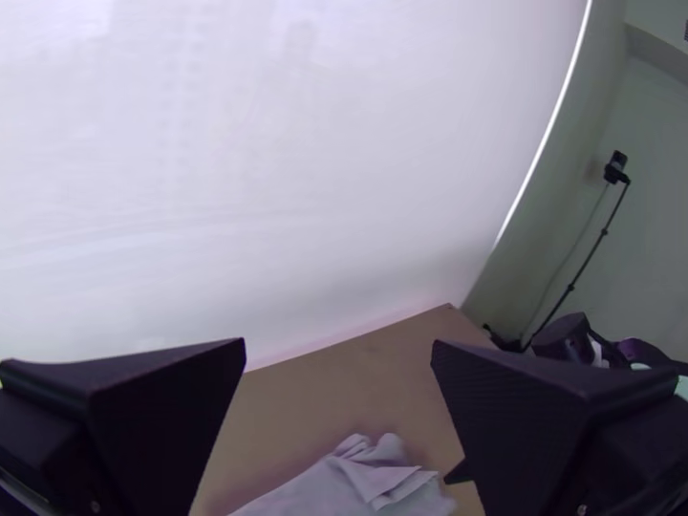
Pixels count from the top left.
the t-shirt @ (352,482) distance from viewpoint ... 390 mm
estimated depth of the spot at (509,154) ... 707 mm
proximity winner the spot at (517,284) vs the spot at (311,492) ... the spot at (311,492)
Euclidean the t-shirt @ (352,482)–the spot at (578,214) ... 1737 mm
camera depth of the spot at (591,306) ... 1492 mm
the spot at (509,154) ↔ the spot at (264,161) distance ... 620 mm
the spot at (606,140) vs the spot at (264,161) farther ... the spot at (606,140)
